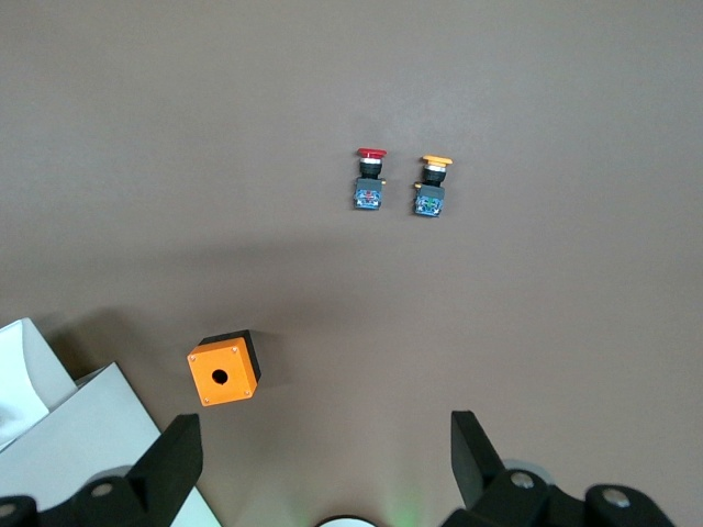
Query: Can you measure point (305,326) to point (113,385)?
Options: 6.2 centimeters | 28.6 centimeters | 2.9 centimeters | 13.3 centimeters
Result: 28.6 centimeters
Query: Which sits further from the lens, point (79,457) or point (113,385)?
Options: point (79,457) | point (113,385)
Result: point (113,385)
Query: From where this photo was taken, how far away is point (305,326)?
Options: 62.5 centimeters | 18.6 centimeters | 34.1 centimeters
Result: 62.5 centimeters
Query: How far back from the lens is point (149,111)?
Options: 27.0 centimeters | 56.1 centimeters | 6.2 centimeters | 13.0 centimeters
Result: 56.1 centimeters
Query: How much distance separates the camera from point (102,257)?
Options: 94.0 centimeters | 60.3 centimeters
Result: 60.3 centimeters
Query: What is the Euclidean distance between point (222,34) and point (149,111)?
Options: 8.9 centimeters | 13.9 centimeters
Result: 13.9 centimeters
